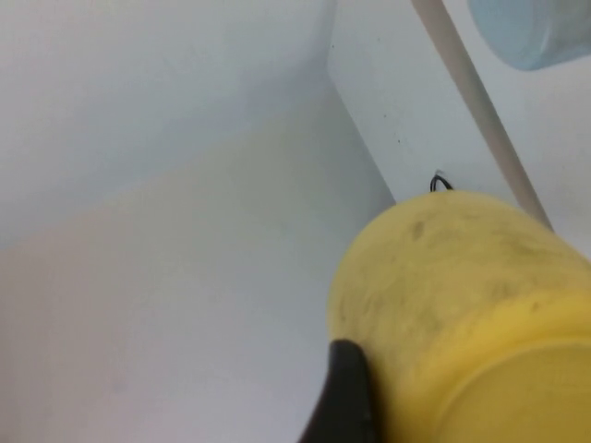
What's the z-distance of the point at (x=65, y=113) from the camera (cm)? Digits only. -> 79.3
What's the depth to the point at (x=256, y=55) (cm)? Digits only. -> 93.3
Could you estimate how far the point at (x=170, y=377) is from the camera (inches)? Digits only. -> 44.2
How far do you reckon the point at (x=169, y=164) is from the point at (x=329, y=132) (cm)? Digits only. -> 34.8
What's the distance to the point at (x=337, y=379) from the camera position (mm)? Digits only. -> 97
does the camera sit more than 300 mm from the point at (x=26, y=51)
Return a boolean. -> true
